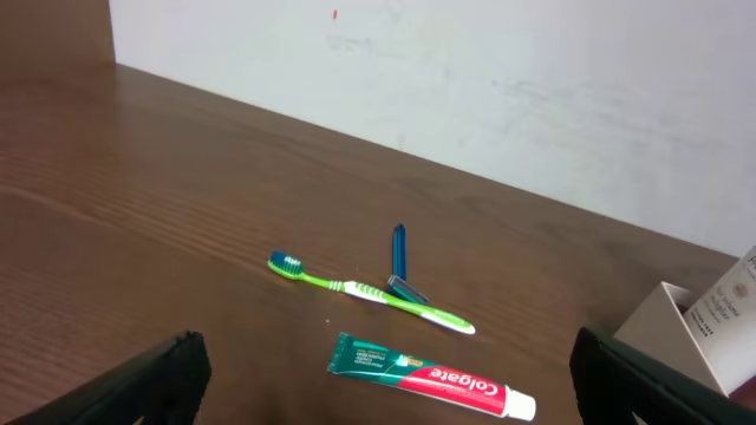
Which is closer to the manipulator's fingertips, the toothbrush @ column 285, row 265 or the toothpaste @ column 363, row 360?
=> toothpaste
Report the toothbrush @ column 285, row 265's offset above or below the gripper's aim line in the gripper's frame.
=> 11.2 cm down
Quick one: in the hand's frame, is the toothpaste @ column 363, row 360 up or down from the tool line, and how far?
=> 13.8 cm down
